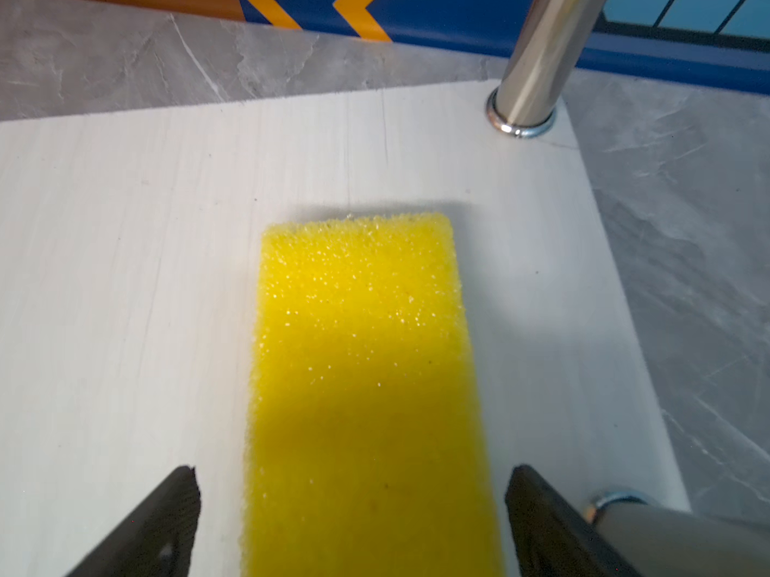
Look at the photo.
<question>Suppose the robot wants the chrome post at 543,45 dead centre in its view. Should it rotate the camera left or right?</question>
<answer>Right.</answer>
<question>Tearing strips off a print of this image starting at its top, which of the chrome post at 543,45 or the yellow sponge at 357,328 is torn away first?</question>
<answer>The chrome post.</answer>
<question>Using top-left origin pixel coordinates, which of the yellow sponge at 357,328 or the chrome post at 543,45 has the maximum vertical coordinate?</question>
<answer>The yellow sponge.</answer>
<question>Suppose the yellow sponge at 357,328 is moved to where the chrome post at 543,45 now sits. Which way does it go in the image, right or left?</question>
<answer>Right.</answer>
